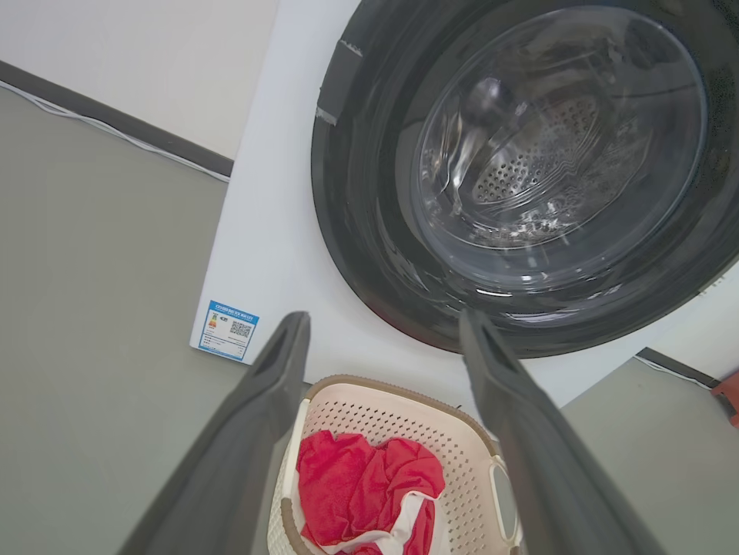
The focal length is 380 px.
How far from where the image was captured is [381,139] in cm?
35.5

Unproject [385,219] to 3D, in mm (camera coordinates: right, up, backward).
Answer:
(17, 64, -409)

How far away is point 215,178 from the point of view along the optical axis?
0.914m

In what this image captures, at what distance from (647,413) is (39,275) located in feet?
4.364

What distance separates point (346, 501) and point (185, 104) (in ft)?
3.046

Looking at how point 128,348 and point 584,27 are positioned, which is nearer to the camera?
point 584,27

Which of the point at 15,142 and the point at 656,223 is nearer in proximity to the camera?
the point at 656,223

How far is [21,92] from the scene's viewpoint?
874 millimetres

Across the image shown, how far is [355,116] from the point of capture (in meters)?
0.339

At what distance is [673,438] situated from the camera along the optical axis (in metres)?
0.912

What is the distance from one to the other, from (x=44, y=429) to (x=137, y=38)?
820mm

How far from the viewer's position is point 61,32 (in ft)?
2.720

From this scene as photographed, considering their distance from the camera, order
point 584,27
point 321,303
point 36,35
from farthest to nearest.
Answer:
point 36,35
point 321,303
point 584,27

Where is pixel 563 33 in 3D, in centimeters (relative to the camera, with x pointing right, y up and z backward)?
(16.7, 21.1, -30.4)

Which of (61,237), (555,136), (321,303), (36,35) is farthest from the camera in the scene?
(36,35)

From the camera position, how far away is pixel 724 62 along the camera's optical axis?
0.285 m

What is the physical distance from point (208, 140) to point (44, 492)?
0.813 meters

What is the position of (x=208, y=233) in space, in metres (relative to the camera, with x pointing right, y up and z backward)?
(-0.326, 0.089, -0.776)

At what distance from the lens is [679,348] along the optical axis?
107.5 cm

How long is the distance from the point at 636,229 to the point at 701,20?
0.224 meters

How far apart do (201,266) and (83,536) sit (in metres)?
0.427

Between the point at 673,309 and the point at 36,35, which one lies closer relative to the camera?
the point at 673,309

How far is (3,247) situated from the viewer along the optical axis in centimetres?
57.8
